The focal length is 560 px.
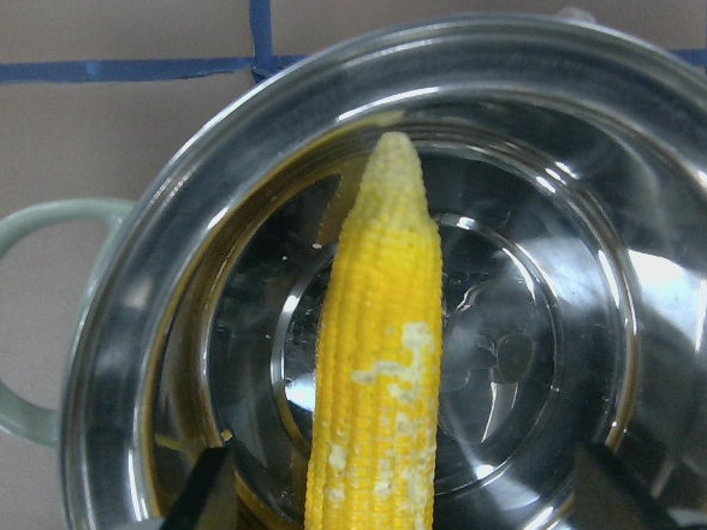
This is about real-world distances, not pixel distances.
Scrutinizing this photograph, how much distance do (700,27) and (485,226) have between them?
6.74 inches

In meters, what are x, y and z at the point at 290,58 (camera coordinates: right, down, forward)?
(-0.030, -0.099, 0.265)

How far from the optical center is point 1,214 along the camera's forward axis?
0.257 meters

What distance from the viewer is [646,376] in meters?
0.230

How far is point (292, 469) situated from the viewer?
0.790ft

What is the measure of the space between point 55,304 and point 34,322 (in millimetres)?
13

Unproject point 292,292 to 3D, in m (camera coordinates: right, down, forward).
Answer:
(-0.026, 0.012, 0.237)

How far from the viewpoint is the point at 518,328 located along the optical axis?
0.840 ft

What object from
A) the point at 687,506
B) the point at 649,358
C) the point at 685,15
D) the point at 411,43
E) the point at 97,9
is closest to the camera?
the point at 411,43

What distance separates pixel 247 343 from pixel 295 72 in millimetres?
125

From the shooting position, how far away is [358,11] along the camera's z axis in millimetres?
267

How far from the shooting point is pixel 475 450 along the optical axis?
260 mm

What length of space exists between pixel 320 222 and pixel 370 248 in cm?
4.0

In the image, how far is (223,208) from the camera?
0.151 metres

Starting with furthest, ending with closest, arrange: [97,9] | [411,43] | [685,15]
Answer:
[685,15], [97,9], [411,43]

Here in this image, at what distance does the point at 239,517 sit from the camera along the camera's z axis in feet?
0.703

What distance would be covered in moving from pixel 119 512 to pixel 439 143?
0.537 ft

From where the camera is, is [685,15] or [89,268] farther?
[685,15]

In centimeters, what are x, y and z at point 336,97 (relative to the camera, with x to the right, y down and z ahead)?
(-0.5, -4.5, 15.0)

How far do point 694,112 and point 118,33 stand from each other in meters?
0.235

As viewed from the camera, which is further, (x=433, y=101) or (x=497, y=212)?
(x=497, y=212)

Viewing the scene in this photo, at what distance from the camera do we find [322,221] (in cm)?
22.8
